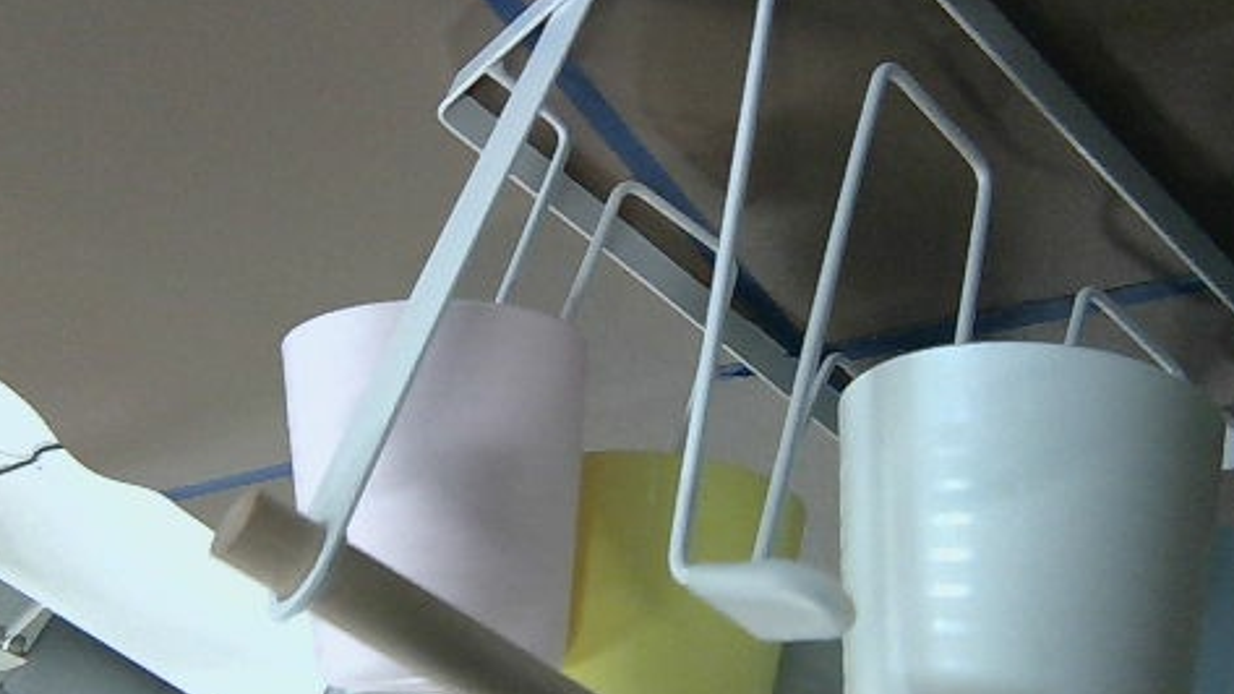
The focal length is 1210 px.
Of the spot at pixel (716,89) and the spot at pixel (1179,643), the spot at pixel (716,89) is lower.
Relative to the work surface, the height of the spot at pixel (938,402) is 9.7 cm.
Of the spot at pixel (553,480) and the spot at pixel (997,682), the spot at pixel (997,682) is higher.
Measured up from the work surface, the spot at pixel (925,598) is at 13.2 cm.
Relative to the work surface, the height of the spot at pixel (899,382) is 9.1 cm.
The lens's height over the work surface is 24.2 cm.
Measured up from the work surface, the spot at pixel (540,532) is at 12.2 cm.
